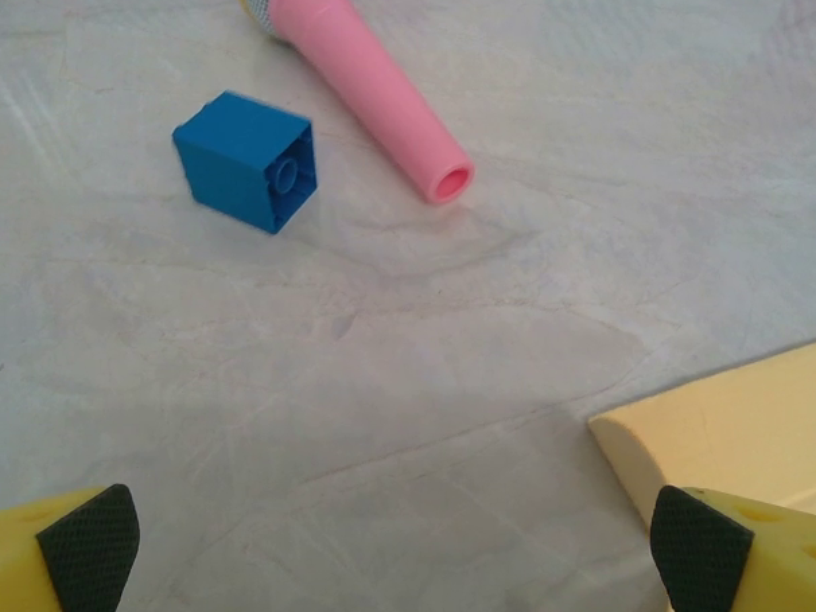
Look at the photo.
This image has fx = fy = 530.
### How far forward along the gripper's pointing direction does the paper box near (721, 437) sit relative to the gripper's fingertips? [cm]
5.4 cm

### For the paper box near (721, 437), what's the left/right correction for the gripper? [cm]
9.6 cm right

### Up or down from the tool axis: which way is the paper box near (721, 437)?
down

